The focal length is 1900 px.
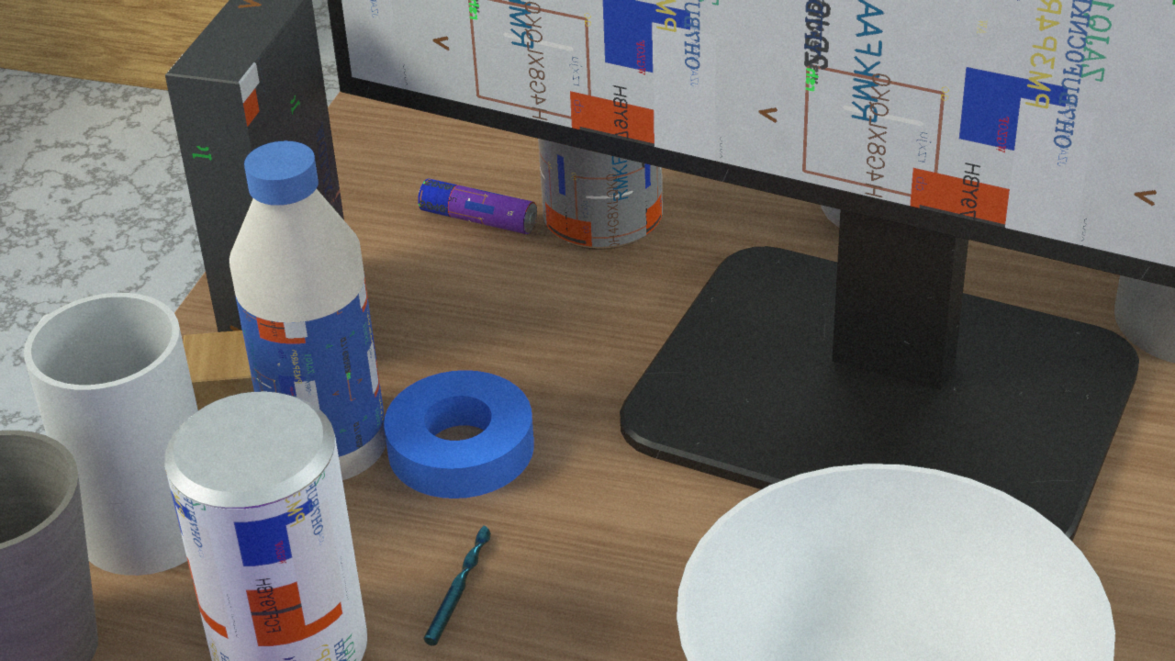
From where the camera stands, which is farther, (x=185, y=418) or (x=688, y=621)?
(x=185, y=418)

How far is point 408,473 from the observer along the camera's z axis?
2.902 ft

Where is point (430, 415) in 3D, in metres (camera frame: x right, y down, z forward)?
(-0.075, 0.041, 0.909)

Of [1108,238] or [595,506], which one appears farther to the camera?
[595,506]

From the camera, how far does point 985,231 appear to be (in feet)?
2.747

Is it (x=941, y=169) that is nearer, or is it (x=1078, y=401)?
(x=941, y=169)

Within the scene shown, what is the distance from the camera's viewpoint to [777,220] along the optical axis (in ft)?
3.429

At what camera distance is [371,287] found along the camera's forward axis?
1.012 m

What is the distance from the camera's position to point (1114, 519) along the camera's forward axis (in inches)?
33.73

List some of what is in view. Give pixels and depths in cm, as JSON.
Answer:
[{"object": "battery", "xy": [477, 206], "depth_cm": 104.1}]

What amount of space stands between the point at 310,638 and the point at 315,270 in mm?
161

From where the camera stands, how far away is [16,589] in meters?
0.753

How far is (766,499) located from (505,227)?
297mm

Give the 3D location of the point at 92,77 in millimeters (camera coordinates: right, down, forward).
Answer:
(-733, -374, 2816)

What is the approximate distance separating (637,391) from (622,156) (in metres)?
0.114

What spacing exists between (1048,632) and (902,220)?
19.6 cm

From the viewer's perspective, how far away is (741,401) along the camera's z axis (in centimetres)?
91.4

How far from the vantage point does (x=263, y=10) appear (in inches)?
35.27
